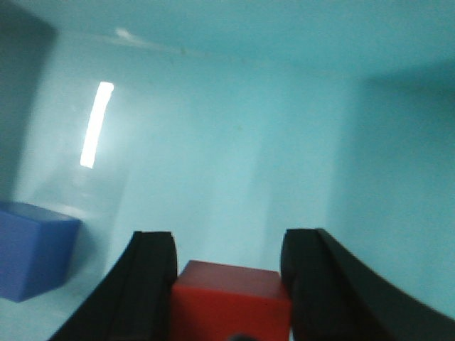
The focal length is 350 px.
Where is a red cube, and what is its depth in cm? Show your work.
Location: (232, 301)
Endpoints: (170, 300), (289, 300)
Size in pixels = 289 - 170 = 119 px
Real size ≈ 2.9 cm
Distance = focal length × real size / size in pixels = 350 × 2.9 / 119 = 8.5 cm
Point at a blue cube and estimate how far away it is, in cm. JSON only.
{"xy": [31, 252], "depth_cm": 15.7}
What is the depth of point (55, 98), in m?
0.20
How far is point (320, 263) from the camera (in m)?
0.09
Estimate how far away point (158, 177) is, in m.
0.19
